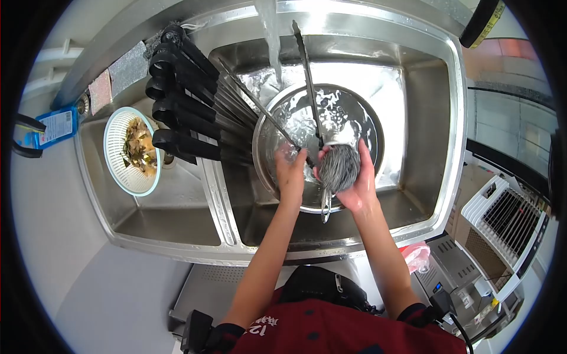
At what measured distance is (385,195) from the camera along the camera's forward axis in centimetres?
55.4

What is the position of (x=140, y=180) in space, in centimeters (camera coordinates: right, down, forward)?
(-52.7, 1.5, 49.5)

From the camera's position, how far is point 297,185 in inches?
12.74

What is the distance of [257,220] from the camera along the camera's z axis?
0.501 metres

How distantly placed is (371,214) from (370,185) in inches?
2.01

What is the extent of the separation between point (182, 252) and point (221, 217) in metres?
0.197

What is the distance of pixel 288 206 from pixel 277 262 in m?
0.105

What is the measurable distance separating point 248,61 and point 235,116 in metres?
0.203

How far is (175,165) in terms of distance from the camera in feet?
1.710

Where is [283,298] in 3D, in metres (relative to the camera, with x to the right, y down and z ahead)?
(-0.008, 0.251, 0.308)

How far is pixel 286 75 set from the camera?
0.423 m

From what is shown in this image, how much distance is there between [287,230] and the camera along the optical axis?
316mm

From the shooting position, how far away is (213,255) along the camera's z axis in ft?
1.309

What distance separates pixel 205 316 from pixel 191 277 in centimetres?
96.3

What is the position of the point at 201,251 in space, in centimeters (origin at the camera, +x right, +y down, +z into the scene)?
(-21.8, 19.0, 39.3)

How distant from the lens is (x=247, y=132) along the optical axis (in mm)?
366

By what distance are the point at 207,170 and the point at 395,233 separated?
450 mm

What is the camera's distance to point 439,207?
1.172ft
